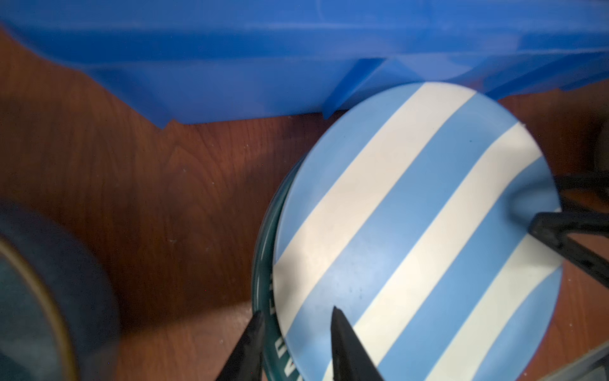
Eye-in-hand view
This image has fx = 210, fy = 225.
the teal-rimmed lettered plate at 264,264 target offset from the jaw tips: Left by 0.018 meters; up by 0.005 meters; forward by 0.028 meters.
